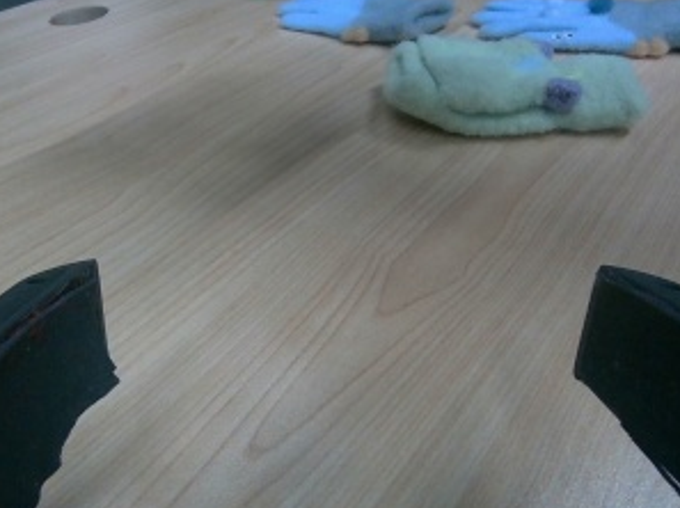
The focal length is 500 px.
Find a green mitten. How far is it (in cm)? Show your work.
Pixel: (486, 88)
Opposite edges: (386, 83), (642, 93)
Span in pixels = √((642 − 386)² + (93 − 83)²) = 256 px
Real span ≈ 11.6 cm
Depth = focal length × real span / span in pixels = 500 × 11.6 / 256 = 22.7 cm
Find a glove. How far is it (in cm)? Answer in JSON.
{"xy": [601, 24], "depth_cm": 30.0}
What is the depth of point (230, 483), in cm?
12.5
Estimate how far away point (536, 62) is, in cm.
23.3
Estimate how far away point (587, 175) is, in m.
0.21
